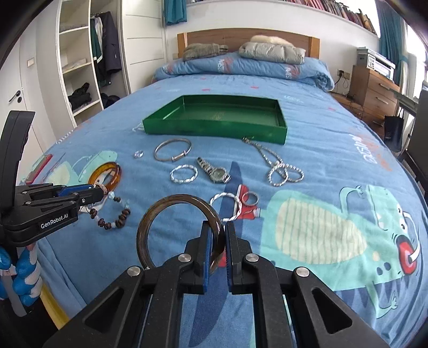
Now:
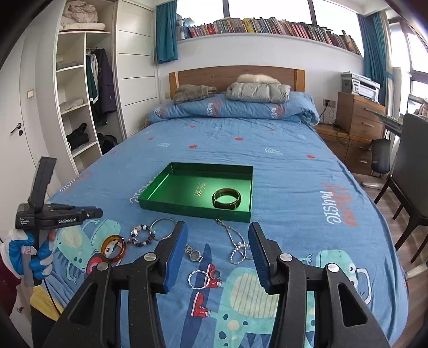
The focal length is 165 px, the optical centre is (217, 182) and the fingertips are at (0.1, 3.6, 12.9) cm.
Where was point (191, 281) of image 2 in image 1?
[214, 209]
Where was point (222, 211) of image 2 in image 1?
[250, 126]
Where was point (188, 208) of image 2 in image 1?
[206, 126]
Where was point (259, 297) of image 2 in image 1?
[315, 233]
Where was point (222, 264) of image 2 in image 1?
[259, 186]
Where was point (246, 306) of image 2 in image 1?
[299, 247]
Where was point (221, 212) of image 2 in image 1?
[249, 129]
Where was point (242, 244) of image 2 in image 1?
[281, 163]
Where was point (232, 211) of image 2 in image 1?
[264, 127]
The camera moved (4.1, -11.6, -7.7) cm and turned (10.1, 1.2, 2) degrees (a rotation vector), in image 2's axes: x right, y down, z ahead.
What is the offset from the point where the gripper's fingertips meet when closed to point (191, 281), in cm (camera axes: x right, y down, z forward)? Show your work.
In image 1: (214, 209)
Lens distortion: too large to triangulate
Depth by eye: about 26.0 cm
Right of the camera: about -4.8 cm
Down from the camera: about 18.1 cm
Offset = (right, down, depth) - fingertips = (-4.8, 18.1, 26.0) - (0.1, 3.6, 12.9) = (-4.9, 14.5, 13.1) cm
Is that point where the fingertips would close? no
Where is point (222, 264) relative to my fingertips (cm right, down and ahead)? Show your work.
In image 1: (259, 186)
Lens distortion: too large to triangulate
Depth by eye: about 28.8 cm
Right of the camera: about 0.9 cm
Down from the camera: about 15.6 cm
Offset = (right, down, depth) - fingertips = (0.9, 15.6, 28.8) - (0.1, 3.6, 12.9) = (0.8, 12.0, 15.9) cm
Is that point where the fingertips would close? no
